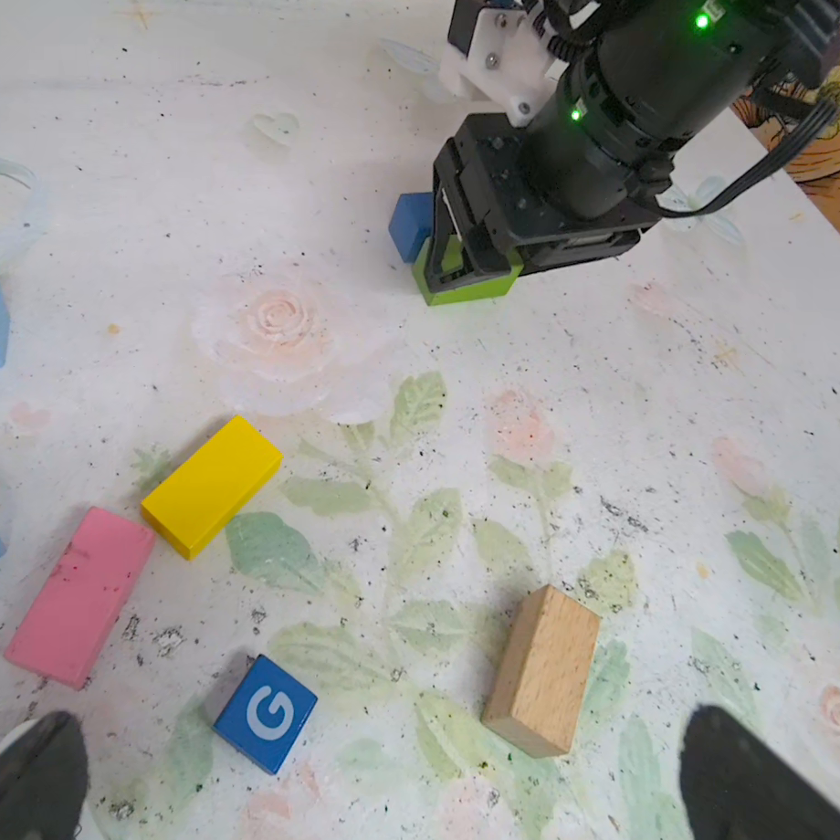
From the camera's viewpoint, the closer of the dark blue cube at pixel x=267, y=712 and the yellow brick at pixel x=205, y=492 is the dark blue cube.
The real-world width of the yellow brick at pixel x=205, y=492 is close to 3.2 cm.
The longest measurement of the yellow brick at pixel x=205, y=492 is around 6.1 cm.
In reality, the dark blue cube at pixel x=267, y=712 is 2.9 cm wide.
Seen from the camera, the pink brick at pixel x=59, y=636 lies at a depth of 23.3 cm.
